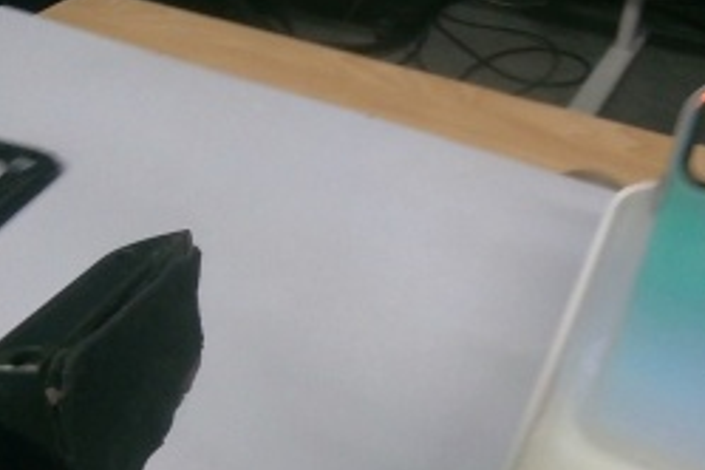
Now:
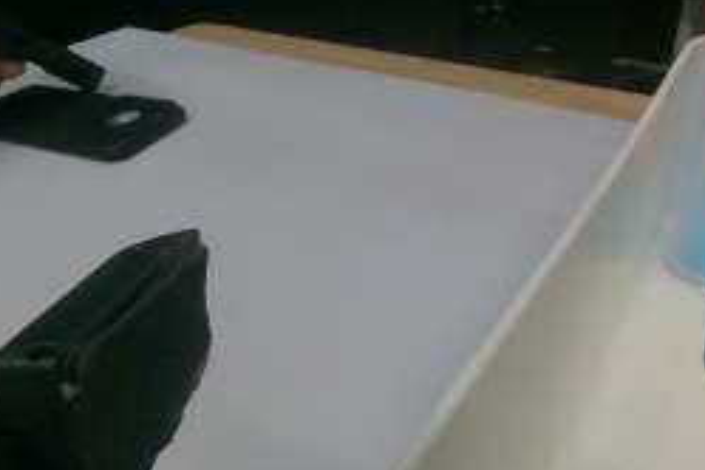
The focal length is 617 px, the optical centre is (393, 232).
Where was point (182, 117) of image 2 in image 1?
[55, 169]
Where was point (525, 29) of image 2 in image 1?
out of view
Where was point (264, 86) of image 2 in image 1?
[155, 113]
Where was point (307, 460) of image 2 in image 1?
out of view
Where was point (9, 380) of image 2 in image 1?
on the gripper
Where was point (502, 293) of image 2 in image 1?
[399, 458]
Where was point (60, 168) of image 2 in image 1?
out of view
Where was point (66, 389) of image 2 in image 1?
on the gripper
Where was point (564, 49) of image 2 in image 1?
out of view
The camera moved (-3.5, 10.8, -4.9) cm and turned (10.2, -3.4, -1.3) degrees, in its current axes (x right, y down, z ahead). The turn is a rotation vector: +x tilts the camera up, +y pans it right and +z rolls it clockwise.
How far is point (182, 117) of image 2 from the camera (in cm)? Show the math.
Same point in image 1: (55, 169)
Lens distortion: small
With the camera's turn undone = (55, 169) rotated by (-10.2, 3.4, 1.3) degrees = (102, 272)
Parallax in y = 272 − 117 = 155 px
Pixels from centre = 272 − 232 = 40 px
Depth = (focal length × move down − pixels from centre × move ahead) ÷ parallax = (617 × 10.8 − 40 × (-4.9)) ÷ 155 = (6663.6 − (-196)) ÷ 155 = 6859.6 ÷ 155 = 44.3 cm
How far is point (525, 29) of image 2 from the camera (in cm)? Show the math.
Same point in image 1: out of view, so can't triangulate
Depth ≈ 206.5 cm
